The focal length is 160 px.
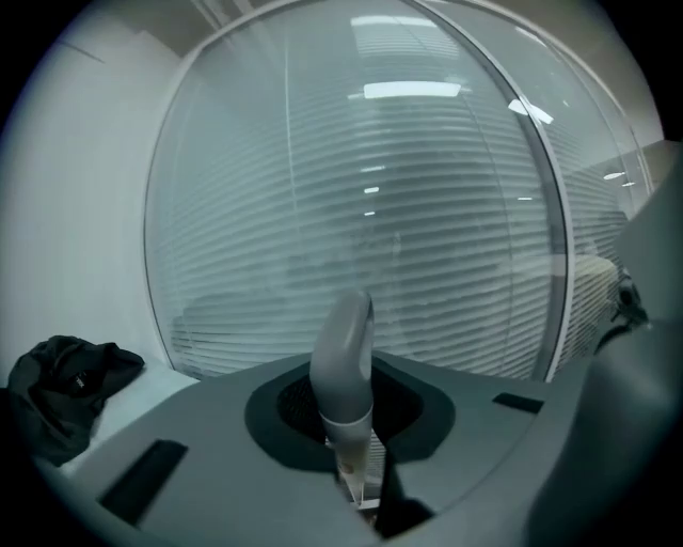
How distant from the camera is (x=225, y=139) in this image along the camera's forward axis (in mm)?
255

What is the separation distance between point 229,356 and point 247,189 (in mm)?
356

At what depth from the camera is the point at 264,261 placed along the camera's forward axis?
0.871 ft

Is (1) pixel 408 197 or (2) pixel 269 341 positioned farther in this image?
(2) pixel 269 341

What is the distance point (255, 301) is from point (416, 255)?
290 millimetres

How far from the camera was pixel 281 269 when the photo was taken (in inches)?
10.36

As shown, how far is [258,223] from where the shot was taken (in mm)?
262

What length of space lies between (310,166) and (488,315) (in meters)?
0.411

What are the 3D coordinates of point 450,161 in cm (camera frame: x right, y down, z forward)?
(18.3, -18.8, 21.3)

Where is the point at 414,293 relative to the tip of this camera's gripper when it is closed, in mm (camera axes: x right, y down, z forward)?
(105, -19, 132)

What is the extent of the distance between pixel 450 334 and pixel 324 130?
16.68 inches

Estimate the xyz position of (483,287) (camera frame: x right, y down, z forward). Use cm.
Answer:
(24.2, 2.8, 22.6)

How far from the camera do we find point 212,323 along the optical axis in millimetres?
292

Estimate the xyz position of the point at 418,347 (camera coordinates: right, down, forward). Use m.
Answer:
(0.130, 0.131, 0.248)

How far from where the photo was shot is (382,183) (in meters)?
0.232

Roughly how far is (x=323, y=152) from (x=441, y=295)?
30.9 centimetres

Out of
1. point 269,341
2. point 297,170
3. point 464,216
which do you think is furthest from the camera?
point 269,341

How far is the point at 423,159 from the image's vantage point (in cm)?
22.0

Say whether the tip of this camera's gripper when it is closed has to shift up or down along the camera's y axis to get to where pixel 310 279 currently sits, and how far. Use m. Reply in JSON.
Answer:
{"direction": "up", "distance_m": 0.041}

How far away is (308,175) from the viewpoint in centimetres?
24.4

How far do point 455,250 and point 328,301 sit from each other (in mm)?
222

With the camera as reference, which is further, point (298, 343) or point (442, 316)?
point (298, 343)

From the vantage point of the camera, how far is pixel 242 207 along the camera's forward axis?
263mm

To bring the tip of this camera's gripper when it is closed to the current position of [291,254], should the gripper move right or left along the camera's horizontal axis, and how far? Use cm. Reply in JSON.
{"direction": "left", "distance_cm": 9.3}

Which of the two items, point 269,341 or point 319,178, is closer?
point 319,178

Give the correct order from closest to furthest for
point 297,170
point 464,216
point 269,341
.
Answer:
point 464,216 → point 297,170 → point 269,341

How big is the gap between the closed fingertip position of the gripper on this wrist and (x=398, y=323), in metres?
0.164
